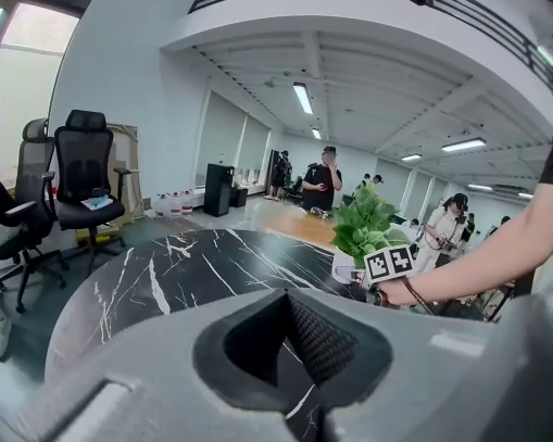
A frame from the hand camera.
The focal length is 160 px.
> How far back is the surface at <149, 172> relative to the surface at <272, 228>, as seen by the camera? (in feet)
About 2 feet
> Can you estimate how far the surface at <272, 228> is from the surface at <190, 215>? (in feet)
About 8 feet
> Please verify whether the lens is less than 3.9 feet from the surface at <340, 91>. True or false?
False
> Tell me the distance from the camera to the surface at <190, 215>. (in feet)
About 10 feet
> Are the camera and the surface at <381, 243> less than 2 feet apart? True or false?
True
> Could you estimate how far the surface at <230, 209> is from the camera? (in feet)
About 13 feet
